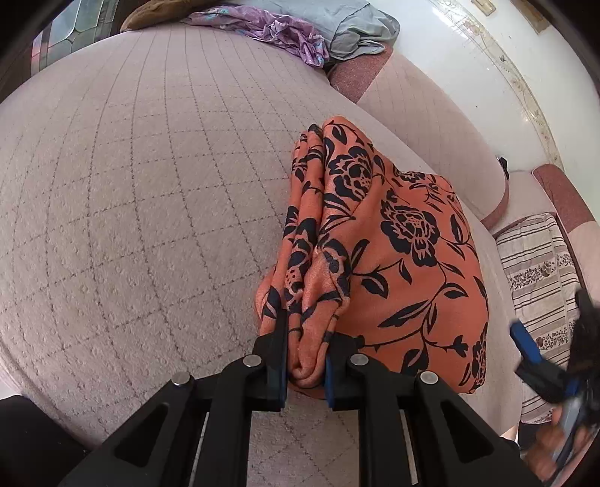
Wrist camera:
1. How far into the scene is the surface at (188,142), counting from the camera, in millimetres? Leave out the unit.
161
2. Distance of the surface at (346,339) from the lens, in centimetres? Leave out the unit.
9.3
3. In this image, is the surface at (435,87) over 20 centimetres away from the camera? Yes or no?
Yes
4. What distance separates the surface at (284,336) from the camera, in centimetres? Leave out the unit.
9.3
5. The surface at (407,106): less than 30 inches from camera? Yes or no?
Yes
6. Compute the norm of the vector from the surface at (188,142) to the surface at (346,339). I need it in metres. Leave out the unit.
0.187
